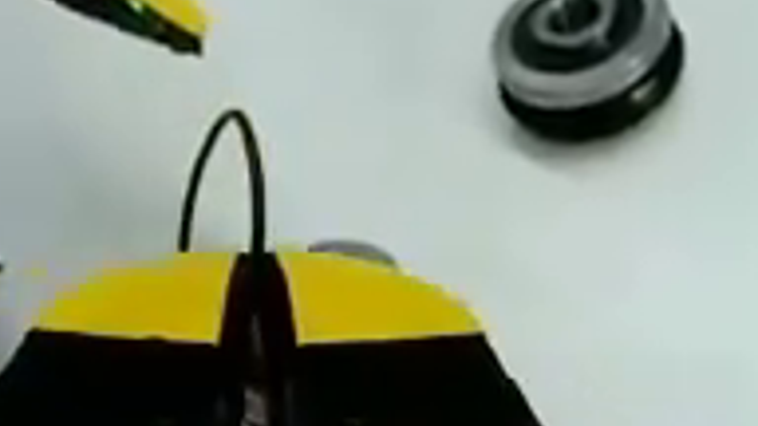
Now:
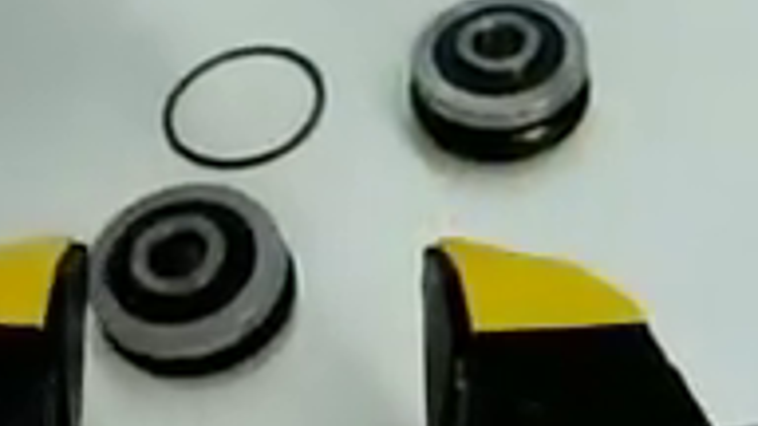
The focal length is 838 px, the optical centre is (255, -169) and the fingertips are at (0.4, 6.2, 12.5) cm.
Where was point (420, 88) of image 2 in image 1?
[507, 84]
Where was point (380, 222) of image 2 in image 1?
[489, 227]
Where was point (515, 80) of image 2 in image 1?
[601, 48]
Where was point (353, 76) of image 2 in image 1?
[435, 92]
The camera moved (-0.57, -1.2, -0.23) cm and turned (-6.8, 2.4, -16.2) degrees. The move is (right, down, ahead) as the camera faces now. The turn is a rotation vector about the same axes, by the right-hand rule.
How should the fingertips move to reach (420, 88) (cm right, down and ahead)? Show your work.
Match in image 1: (507, 84)
Lens distortion: too large to triangulate
Depth: about 18.4 cm
Right of the camera: about 3.8 cm
Down from the camera: about 5.9 cm
Offset = (right, down, depth) - fingertips = (3.8, 5.9, 18.4) - (0.4, 6.2, 12.5) = (3.4, -0.3, 5.9) cm
Would closing now pinch that exact spot? no
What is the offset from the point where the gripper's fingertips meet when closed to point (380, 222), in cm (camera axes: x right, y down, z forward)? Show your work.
Match in image 1: (489, 227)
Lens distortion: too large to triangulate
Depth: about 17.0 cm
Right of the camera: about 2.8 cm
Down from the camera: about 8.7 cm
Offset = (right, down, depth) - fingertips = (2.8, 8.7, 17.0) - (0.4, 6.2, 12.5) = (2.4, 2.5, 4.5) cm
Would closing now pinch that exact spot? no
